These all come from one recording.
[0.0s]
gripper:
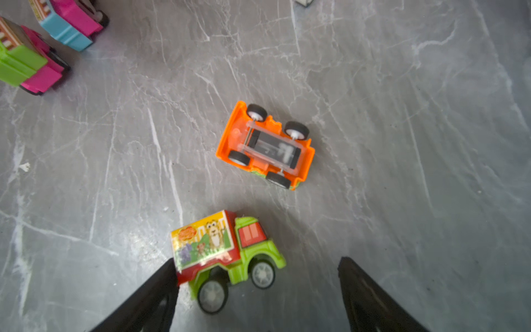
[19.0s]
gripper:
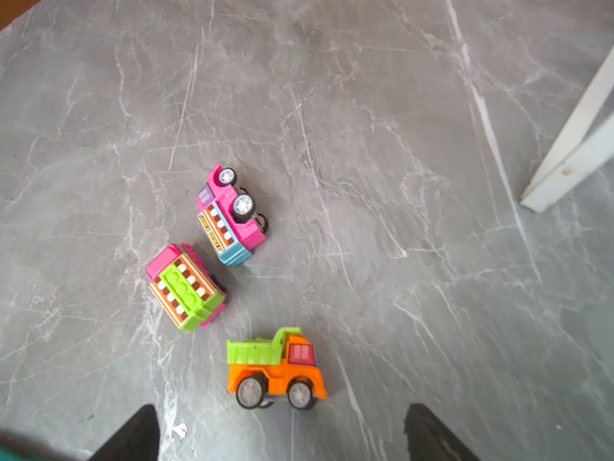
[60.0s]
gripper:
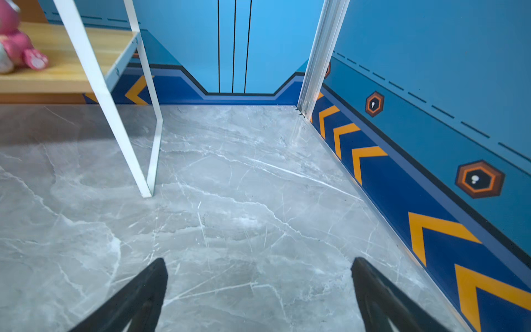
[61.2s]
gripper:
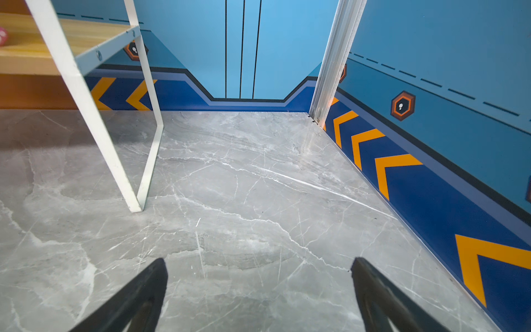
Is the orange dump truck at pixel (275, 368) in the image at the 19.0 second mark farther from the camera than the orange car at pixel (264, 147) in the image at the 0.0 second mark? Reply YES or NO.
YES
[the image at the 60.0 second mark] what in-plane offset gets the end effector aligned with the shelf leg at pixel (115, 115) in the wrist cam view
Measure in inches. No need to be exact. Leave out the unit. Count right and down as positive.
-5, -2
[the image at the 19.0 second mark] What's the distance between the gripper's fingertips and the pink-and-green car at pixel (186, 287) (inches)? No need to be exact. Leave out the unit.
3
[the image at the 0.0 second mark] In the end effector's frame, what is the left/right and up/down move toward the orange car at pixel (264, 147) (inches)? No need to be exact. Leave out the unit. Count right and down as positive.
+0, -2
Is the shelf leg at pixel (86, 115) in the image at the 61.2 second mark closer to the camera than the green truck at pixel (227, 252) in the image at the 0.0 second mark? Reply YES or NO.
NO
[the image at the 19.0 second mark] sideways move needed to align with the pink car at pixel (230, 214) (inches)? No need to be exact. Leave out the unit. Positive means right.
-1
